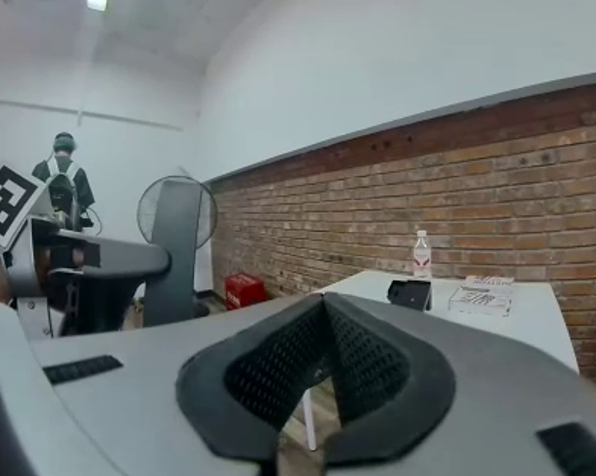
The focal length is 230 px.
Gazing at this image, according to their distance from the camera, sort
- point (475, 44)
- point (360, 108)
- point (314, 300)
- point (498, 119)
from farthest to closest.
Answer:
point (360, 108) > point (498, 119) > point (475, 44) > point (314, 300)

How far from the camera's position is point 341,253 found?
4.263ft

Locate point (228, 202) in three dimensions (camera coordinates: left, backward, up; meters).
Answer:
(0.754, -2.423, 0.363)

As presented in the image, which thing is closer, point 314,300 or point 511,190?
point 314,300

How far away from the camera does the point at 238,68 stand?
1843mm

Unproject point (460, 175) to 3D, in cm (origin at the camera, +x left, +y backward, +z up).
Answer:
(-65.2, -76.4, 22.6)

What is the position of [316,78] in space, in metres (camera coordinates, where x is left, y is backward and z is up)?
(-0.090, -1.098, 0.907)

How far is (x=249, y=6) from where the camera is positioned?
1632 millimetres

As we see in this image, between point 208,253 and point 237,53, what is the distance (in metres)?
2.417

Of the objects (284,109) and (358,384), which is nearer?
(358,384)

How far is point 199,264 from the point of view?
293.0 centimetres

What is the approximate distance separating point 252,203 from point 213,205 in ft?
3.074

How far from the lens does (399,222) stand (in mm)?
1005

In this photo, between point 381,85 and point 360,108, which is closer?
point 381,85

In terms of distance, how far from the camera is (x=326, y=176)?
4.337 feet

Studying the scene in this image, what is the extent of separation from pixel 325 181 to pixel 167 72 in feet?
9.833

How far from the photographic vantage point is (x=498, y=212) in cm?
67.8

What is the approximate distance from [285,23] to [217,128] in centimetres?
131.2

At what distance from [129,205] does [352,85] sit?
9.146ft

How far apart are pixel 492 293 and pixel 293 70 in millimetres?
1580

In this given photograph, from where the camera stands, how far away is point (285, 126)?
1339 mm

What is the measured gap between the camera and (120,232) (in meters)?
2.429

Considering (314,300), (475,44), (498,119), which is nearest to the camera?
(314,300)
